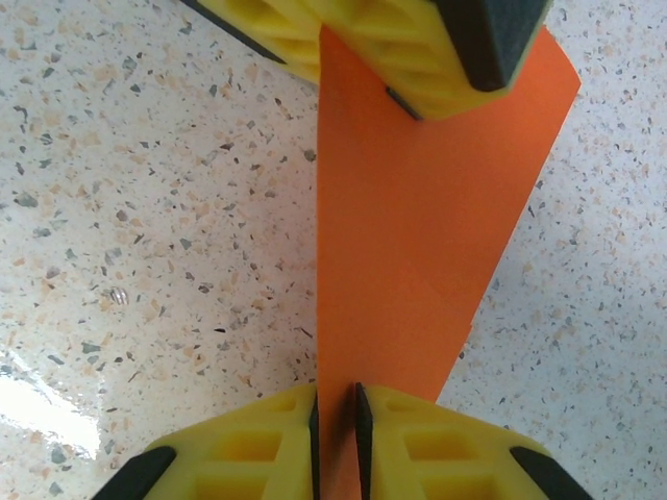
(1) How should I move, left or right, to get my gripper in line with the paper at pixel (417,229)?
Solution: Right
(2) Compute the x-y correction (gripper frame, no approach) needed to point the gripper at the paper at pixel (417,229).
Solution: Right: 2.1cm, then up: 2.8cm
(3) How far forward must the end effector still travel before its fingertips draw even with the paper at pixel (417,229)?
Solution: 3.7cm
